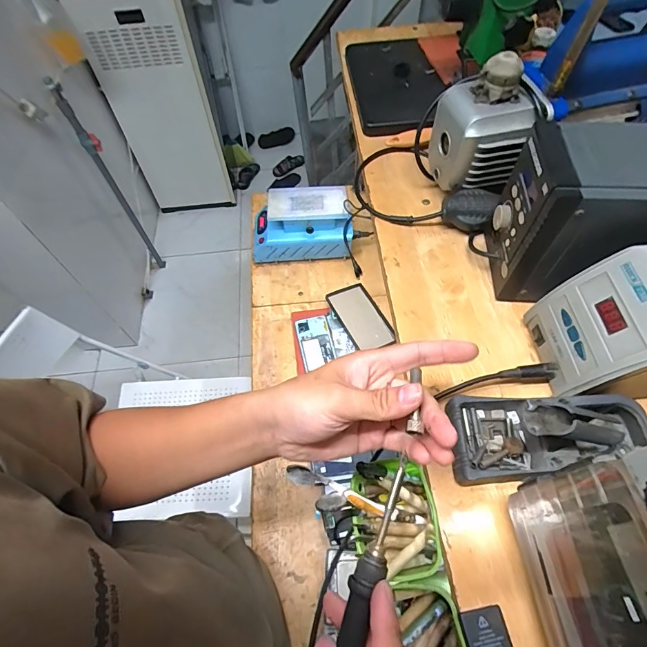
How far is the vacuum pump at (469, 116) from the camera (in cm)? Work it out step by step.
Edges: (503, 51), (470, 188)
Actual span ≈ 16.9 cm
Span in the image = √((503 − 470)² + (188 − 51)²) = 141 px
Focal length ≈ 400 px
Depth = focal length × actual span ÷ span in the image = 400 × 16.9 ÷ 141 = 47.9 cm
